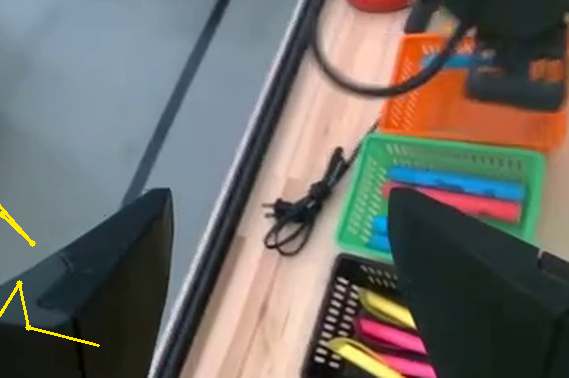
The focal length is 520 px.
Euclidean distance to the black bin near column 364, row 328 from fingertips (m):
0.39
